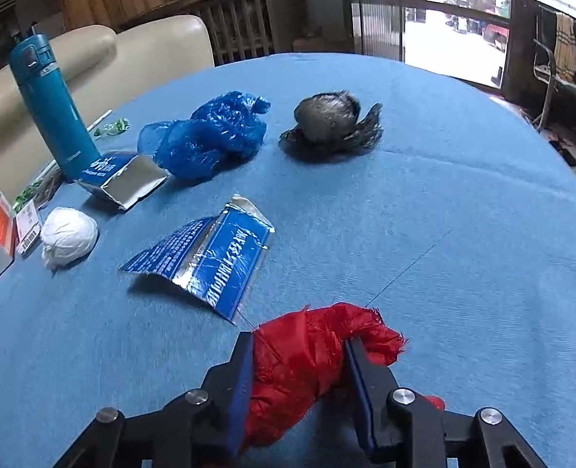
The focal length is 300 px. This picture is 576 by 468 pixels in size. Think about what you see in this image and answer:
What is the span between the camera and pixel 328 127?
0.781 ft

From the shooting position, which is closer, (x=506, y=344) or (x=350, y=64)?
(x=506, y=344)

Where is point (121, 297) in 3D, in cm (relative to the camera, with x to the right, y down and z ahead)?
(-12.2, 4.4, 19.2)

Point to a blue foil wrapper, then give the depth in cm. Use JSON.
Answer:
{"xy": [209, 256], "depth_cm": 17.8}

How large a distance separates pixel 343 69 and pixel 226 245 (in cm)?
44.8

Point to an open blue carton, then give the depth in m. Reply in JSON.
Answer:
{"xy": [121, 178], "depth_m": 0.246}

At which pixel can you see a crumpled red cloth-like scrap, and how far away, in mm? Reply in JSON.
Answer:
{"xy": [311, 368], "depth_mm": 101}

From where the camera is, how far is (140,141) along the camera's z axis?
21.9 cm

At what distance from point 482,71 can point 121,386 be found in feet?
9.90

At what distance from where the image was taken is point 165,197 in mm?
268

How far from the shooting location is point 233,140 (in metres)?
0.26

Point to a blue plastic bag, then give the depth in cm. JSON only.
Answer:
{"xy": [209, 135], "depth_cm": 25.0}

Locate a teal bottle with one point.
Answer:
[50,105]

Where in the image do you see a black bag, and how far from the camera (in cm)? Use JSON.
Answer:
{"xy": [330, 125], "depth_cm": 23.8}

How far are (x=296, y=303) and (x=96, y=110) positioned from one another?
686mm

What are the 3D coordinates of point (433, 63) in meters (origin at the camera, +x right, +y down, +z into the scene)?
(1.278, -1.572, 2.145)

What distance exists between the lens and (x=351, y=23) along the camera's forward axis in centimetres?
130.4

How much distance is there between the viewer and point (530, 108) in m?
1.67

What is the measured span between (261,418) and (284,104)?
0.37m

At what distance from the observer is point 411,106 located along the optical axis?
1.124ft

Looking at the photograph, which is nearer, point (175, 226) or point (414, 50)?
point (175, 226)

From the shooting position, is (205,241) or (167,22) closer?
(205,241)

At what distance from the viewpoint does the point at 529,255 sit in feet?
0.54
